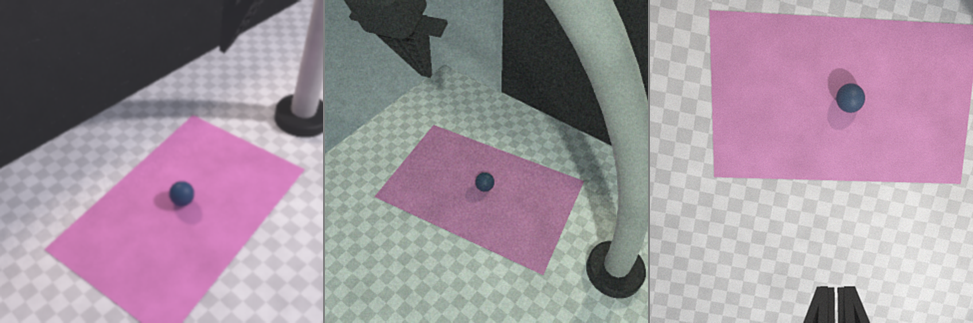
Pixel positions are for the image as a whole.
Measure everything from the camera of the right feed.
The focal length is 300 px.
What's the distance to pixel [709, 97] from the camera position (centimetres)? 39.8 cm
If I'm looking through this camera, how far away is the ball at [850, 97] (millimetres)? 357 mm
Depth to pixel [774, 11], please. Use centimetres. 37.8 cm
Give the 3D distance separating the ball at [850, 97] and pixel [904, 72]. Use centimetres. 8.9 cm
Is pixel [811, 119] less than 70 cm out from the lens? yes
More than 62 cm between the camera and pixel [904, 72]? no
